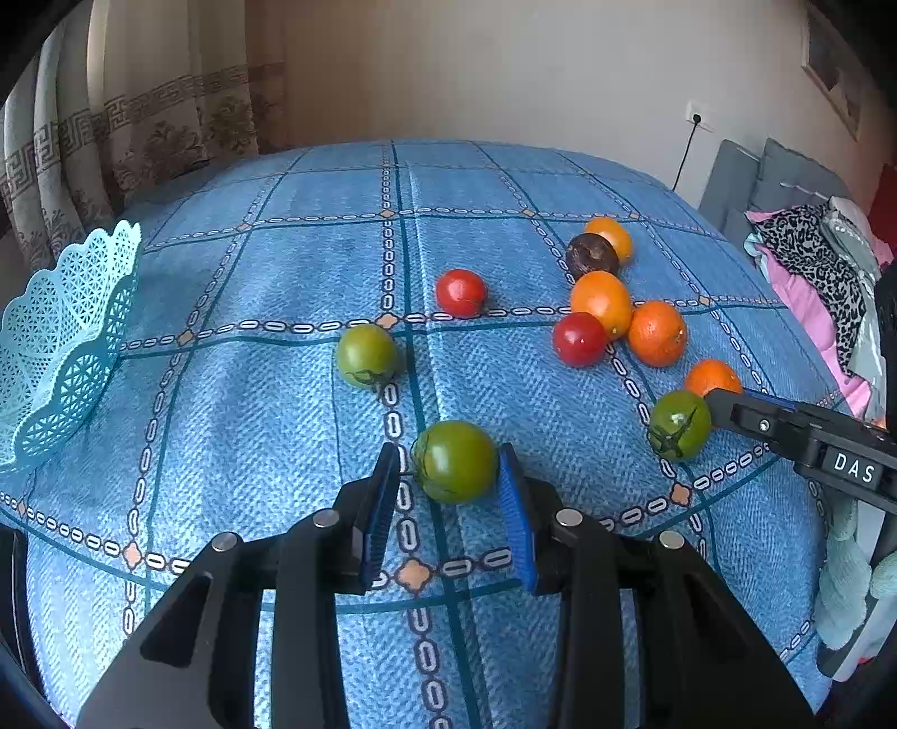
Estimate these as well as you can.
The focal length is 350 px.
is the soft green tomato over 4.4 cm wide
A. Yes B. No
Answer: B
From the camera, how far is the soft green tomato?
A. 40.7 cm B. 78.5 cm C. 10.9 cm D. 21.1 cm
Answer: C
